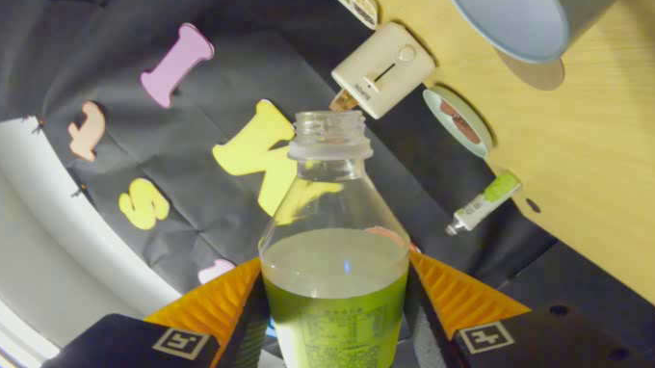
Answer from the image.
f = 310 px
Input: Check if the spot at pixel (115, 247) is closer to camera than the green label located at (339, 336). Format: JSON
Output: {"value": false}
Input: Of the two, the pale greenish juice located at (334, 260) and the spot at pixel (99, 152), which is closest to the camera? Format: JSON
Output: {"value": "pale greenish juice located at (334, 260)"}
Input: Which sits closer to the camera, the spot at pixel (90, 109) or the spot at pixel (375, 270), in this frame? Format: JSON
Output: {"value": "spot at pixel (375, 270)"}
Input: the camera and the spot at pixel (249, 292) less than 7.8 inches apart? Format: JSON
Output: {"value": true}
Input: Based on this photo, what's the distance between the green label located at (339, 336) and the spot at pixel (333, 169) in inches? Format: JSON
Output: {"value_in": 3.2}
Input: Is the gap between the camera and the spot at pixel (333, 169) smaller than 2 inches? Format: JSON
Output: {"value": false}
